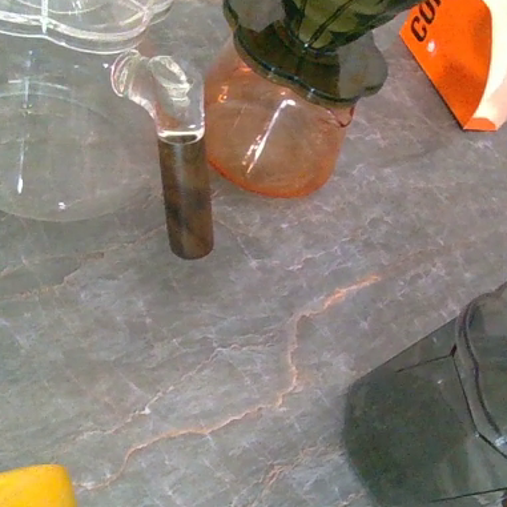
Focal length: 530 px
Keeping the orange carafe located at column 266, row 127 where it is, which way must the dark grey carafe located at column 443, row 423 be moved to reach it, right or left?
left
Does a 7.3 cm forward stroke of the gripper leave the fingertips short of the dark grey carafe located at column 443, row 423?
Yes
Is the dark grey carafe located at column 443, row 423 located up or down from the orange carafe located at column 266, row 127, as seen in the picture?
down
